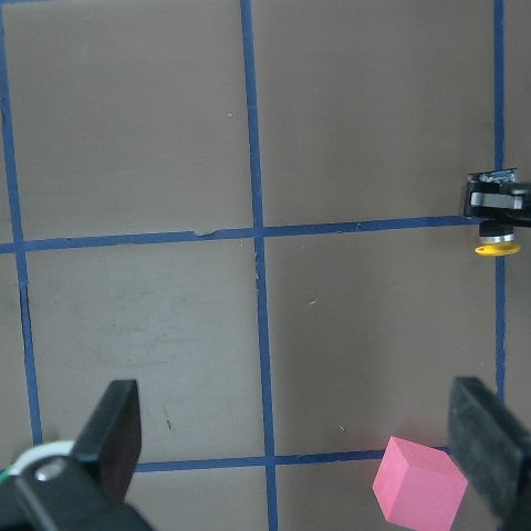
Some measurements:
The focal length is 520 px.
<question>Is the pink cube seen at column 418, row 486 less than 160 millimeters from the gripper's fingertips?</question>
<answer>No.</answer>
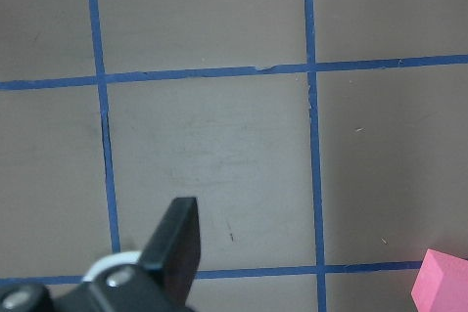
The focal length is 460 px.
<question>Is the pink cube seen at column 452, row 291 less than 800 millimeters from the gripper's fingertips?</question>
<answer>Yes.</answer>
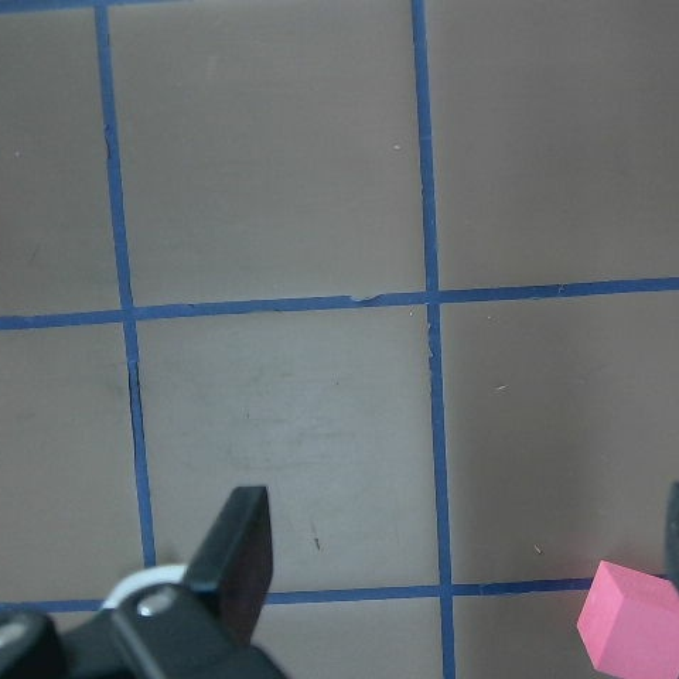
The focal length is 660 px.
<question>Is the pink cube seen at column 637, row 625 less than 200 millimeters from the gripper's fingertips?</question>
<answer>No.</answer>
